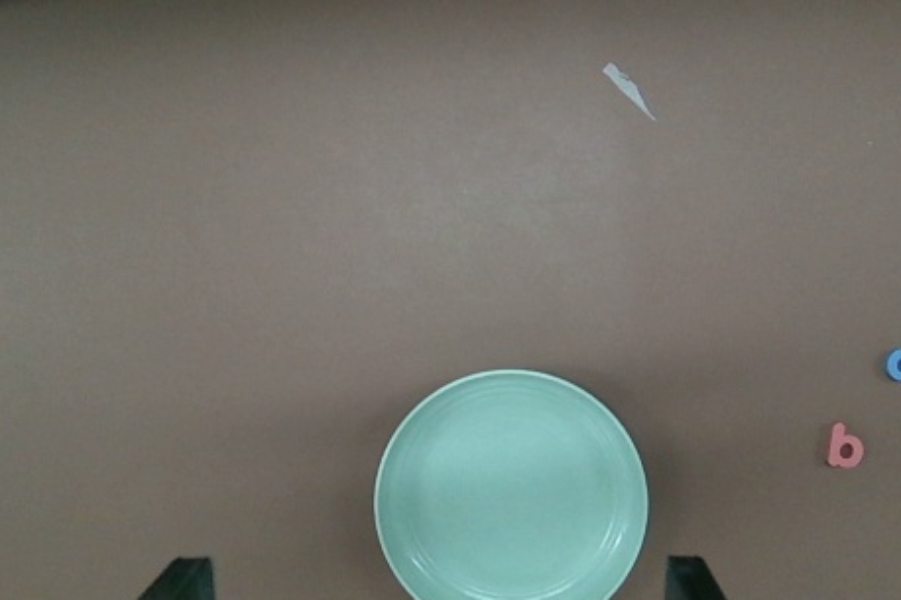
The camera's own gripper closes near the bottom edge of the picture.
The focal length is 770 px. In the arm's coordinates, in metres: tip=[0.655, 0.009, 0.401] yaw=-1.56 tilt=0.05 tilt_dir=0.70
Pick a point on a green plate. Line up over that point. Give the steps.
Green plate: pixel (508, 500)
Going straight down, the gripper lands at: (494, 341)
Offset right in the picture ≈ 0.009 m
Offset up in the picture ≈ -0.119 m
Picture right, in the arm's axes = (cos(yaw), sin(yaw)) = (cos(-1.56), sin(-1.56)) = (0.011, -1.000)
Picture up, in the arm's axes = (-sin(yaw), cos(yaw)) = (1.000, 0.011)
Move = offset right × picture right + offset up × picture up = 0.009 × (0.011, -1.000) + (-0.119) × (1.000, 0.011) = (-0.119, -0.010) m
Goal = tip + move = (0.655, 0.009) + (-0.119, -0.010) = (0.536, -0.001) m
Distance to move = √((-0.119)² + (-0.010)²) = 0.119 m
Lined up before the move (within 0.02 m)? 0.119 ≥ 0.02, so no
